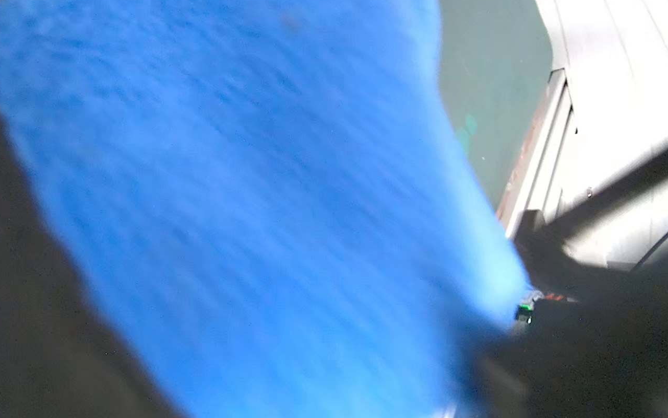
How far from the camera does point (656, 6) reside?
0.345 meters

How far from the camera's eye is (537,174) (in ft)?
1.057

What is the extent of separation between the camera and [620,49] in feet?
1.232

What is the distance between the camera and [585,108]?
420 millimetres

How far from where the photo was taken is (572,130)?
41.8 centimetres

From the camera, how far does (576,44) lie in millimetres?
382

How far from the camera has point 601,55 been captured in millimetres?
383

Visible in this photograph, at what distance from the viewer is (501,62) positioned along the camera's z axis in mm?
274
